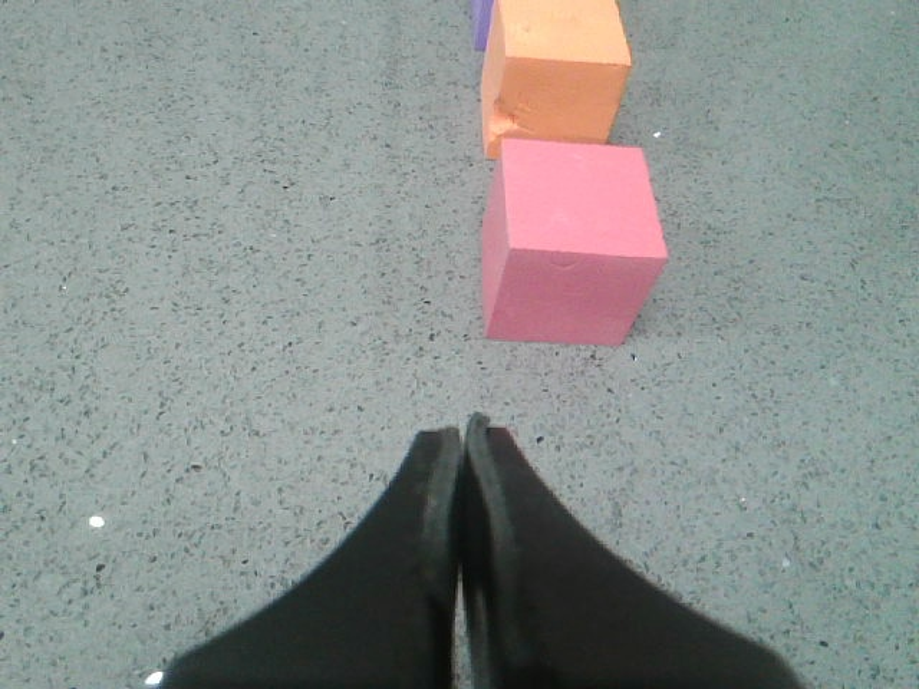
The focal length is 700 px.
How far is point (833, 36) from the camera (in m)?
0.47
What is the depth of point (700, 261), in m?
0.34
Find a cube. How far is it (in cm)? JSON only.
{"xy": [572, 237], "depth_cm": 25.7}
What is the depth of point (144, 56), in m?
0.38
